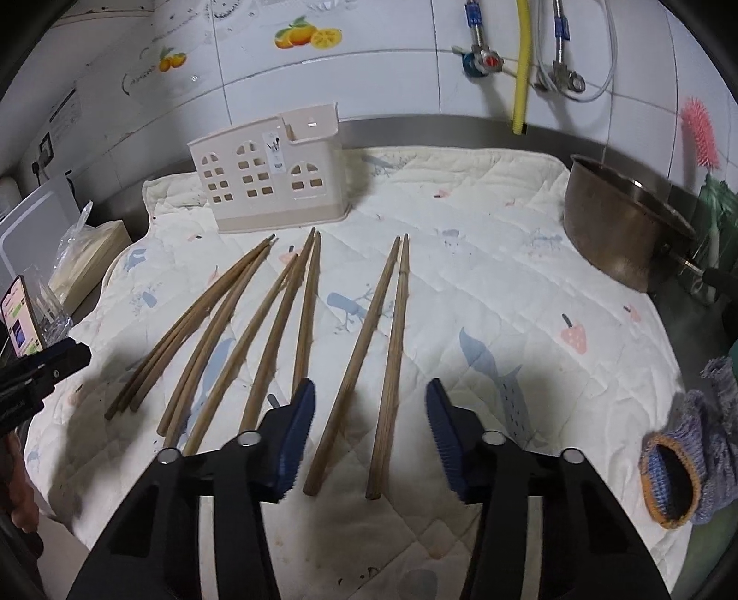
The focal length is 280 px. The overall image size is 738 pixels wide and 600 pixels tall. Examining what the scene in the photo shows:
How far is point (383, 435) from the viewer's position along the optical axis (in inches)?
5.67

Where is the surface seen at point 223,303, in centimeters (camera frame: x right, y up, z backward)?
(-13.2, 1.0, -23.7)

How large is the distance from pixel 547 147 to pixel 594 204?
208mm

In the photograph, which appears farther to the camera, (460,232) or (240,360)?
(460,232)

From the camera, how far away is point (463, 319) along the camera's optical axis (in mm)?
199

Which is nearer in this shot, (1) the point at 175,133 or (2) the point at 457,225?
(2) the point at 457,225

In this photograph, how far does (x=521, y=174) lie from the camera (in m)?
0.344

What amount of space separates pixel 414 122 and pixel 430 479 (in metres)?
0.415

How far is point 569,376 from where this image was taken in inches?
5.95

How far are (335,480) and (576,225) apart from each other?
32.8cm

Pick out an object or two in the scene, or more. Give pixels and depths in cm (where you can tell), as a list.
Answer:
- brown wooden chopsticks [306, 318]: 21.1 cm
- steel pot [623, 222]

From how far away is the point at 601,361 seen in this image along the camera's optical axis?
0.503ft

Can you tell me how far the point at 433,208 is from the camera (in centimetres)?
33.5

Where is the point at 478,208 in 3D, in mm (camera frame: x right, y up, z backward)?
(143, 136, -330)

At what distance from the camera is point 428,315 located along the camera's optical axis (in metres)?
0.206

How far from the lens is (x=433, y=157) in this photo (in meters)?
0.357

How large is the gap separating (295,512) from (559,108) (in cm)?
58.1

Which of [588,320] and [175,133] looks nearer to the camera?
[588,320]
